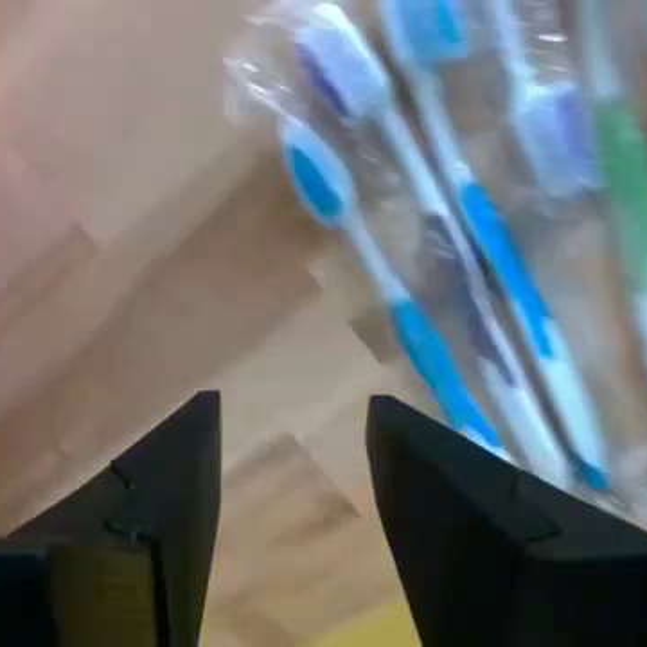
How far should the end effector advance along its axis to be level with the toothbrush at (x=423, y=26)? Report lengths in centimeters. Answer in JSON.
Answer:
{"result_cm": 9.0}
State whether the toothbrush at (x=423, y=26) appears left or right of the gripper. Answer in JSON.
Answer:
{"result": "right"}
